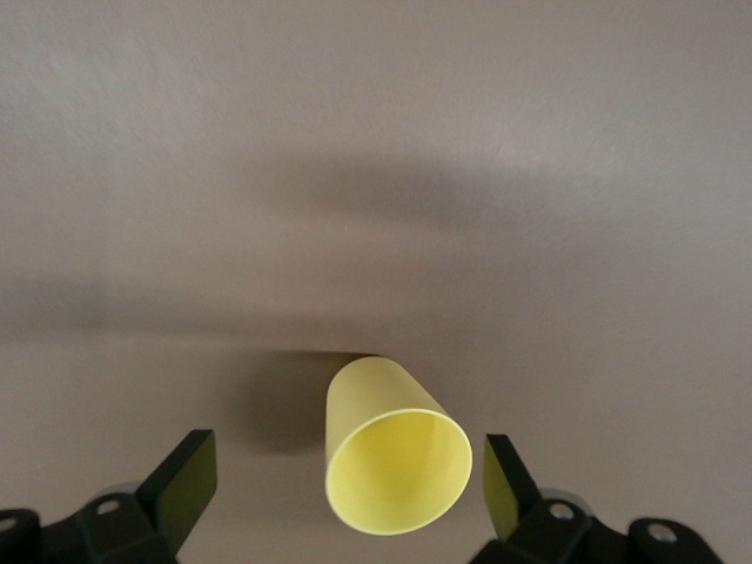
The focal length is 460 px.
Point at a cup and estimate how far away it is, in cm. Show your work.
Position in the image: (421, 469)
Endpoints: (398, 364), (398, 534)
Apparent size = 534 − 364 = 170 px
Actual size ≈ 9.4 cm
Distance from the camera = focal length × actual size / apparent size = 460 × 9.4 / 170 = 25.4 cm
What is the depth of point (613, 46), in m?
0.272
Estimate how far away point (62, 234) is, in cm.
23.7
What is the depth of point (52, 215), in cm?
23.3
